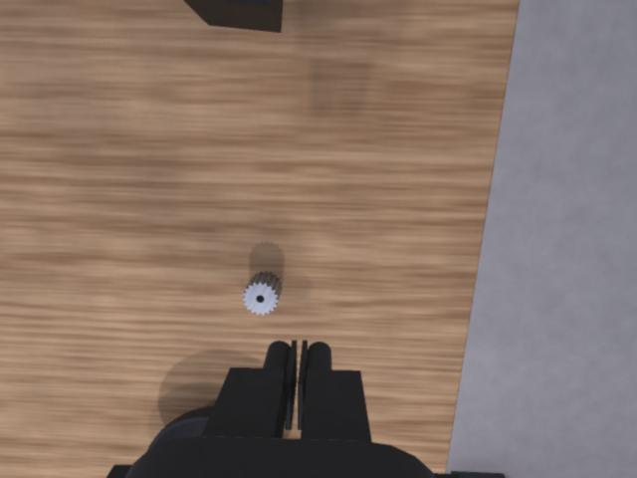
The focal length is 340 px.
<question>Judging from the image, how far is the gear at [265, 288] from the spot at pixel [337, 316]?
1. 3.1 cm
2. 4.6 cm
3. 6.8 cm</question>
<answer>3</answer>
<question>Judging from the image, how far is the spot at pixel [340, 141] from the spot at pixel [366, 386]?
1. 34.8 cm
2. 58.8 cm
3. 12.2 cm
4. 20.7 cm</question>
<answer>4</answer>
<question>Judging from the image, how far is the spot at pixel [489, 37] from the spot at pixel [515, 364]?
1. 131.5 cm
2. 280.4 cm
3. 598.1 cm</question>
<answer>1</answer>
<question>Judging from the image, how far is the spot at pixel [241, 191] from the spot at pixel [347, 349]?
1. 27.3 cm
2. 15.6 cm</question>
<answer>2</answer>
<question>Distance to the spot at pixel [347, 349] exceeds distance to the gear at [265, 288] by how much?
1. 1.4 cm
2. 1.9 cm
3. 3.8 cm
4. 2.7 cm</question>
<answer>3</answer>
